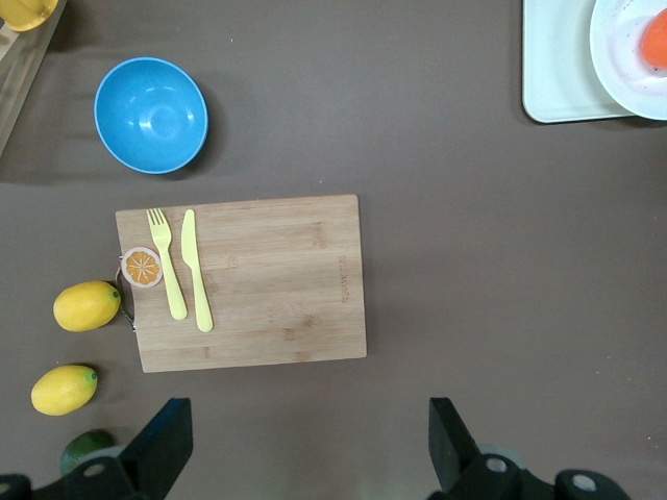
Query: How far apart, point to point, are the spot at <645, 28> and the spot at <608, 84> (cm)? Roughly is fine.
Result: Best guess: 8 centimeters.
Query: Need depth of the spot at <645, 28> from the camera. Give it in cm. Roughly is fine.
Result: The depth is 53 centimeters.
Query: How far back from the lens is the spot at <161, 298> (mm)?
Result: The spot at <161, 298> sits about 566 millimeters away.
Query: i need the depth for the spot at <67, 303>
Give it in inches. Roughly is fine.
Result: Its depth is about 20 inches.
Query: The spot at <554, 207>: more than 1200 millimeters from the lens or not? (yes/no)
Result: no
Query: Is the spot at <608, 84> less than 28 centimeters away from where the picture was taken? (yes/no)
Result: no
